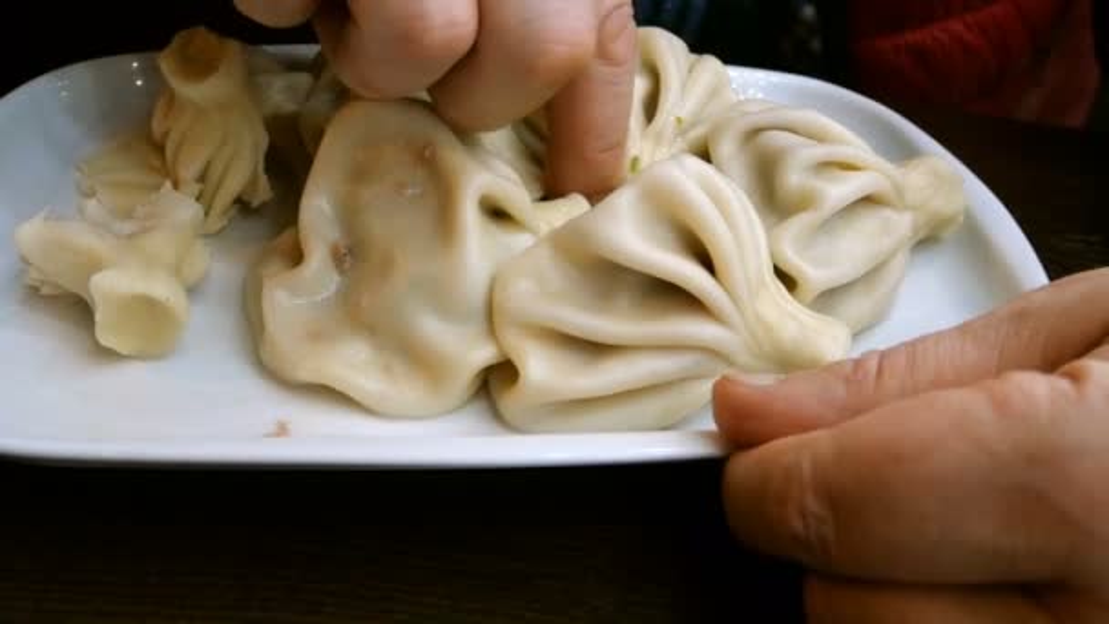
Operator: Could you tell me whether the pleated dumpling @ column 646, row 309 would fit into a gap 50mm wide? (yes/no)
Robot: No
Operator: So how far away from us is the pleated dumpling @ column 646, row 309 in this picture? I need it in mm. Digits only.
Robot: 393
